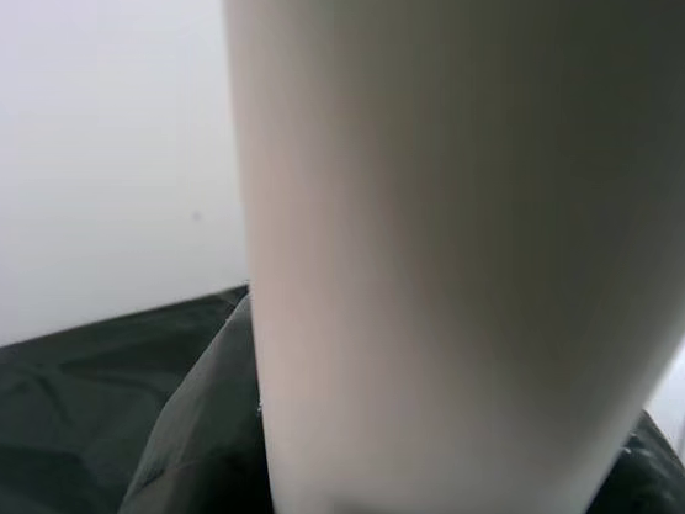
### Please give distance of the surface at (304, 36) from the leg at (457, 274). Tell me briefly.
Roughly 26 mm.

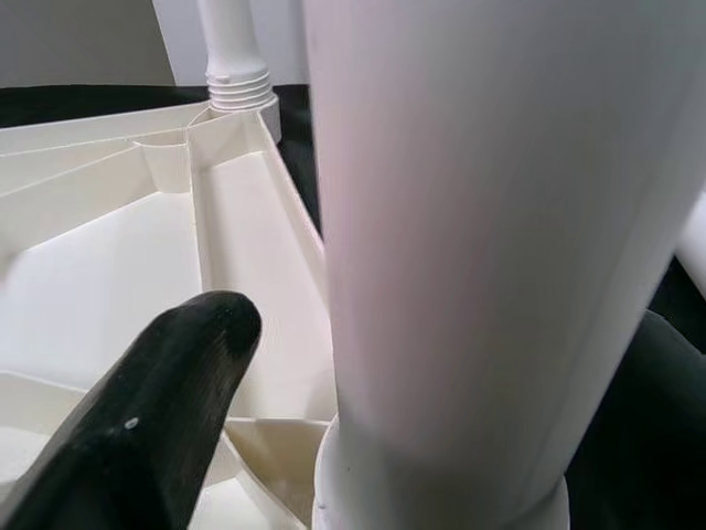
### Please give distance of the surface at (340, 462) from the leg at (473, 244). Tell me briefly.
Roughly 50 mm.

